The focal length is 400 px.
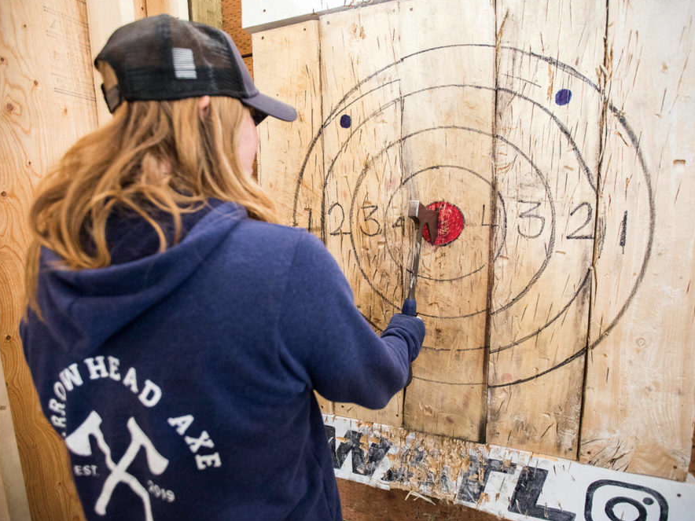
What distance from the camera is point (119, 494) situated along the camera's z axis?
1.92 feet

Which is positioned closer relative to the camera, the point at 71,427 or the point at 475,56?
the point at 71,427

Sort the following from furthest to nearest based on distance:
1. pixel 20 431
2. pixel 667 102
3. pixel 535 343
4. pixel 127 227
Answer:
pixel 20 431, pixel 535 343, pixel 667 102, pixel 127 227

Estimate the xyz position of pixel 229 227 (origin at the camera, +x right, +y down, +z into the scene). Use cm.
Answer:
(-16, -4, 53)

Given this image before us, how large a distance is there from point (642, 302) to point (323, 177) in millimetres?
818

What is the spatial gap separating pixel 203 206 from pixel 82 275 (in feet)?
0.56

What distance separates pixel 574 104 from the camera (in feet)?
2.86

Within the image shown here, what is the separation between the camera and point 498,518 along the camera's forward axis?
1047mm

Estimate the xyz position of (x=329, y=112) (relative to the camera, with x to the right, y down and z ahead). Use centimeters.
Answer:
(-5, -40, 109)

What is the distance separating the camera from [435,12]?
948 millimetres

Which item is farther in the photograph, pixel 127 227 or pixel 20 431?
pixel 20 431

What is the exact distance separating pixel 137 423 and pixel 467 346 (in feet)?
2.52

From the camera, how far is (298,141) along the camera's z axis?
1148 millimetres

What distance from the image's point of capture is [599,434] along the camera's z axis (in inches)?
37.0

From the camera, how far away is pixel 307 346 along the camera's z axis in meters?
0.55

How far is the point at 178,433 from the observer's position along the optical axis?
537mm

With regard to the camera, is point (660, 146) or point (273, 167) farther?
point (273, 167)

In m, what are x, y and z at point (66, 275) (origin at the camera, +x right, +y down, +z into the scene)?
(-0.36, 0.02, 0.51)

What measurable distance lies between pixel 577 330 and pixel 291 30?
41.9 inches

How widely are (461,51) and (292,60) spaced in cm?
46

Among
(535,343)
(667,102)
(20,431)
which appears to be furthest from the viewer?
(20,431)

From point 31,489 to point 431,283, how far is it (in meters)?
1.34

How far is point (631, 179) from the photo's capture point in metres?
0.85
